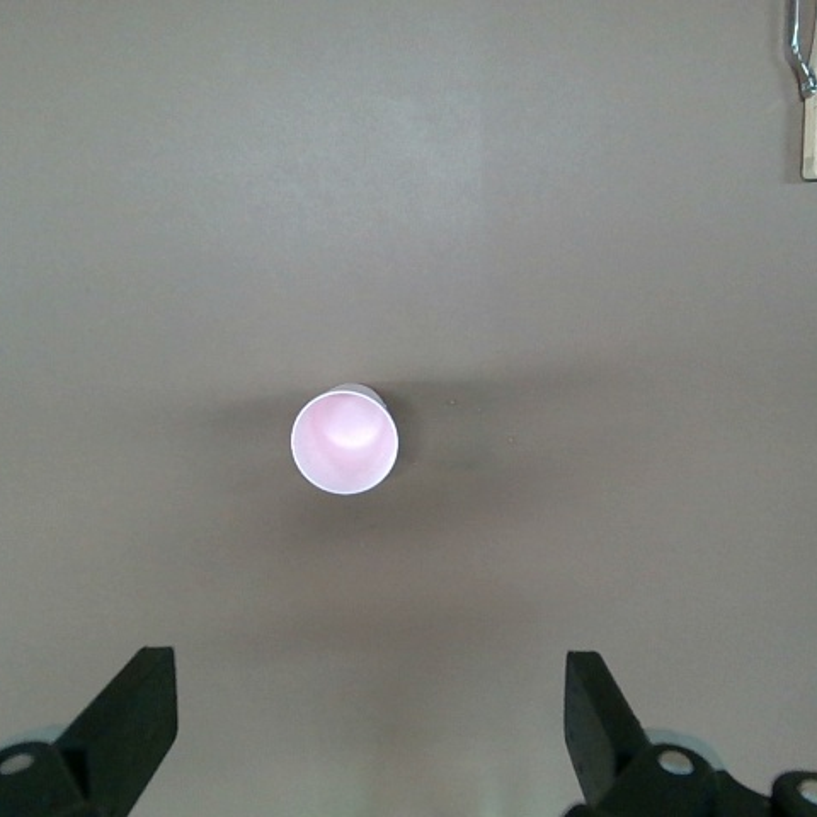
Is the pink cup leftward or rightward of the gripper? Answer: left
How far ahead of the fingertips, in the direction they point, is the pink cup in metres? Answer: 0.379
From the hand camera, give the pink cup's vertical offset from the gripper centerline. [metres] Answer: up: 0.008
